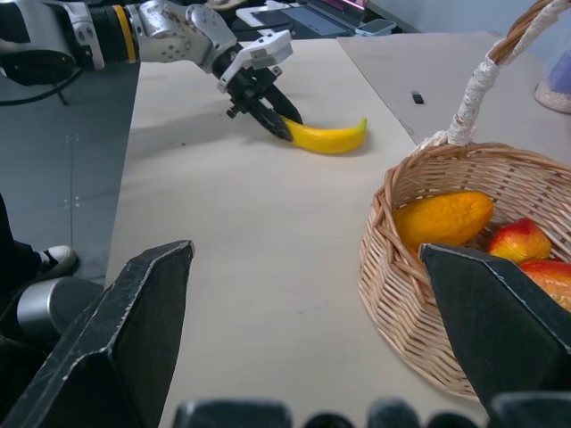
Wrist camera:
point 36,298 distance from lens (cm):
37.9
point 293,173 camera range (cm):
43.0
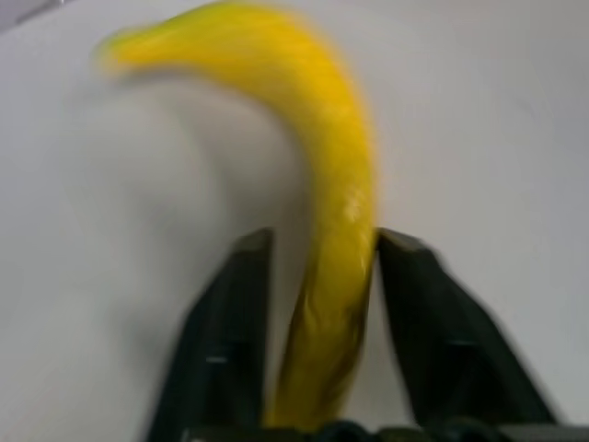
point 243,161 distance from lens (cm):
13.4
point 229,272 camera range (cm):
7.7
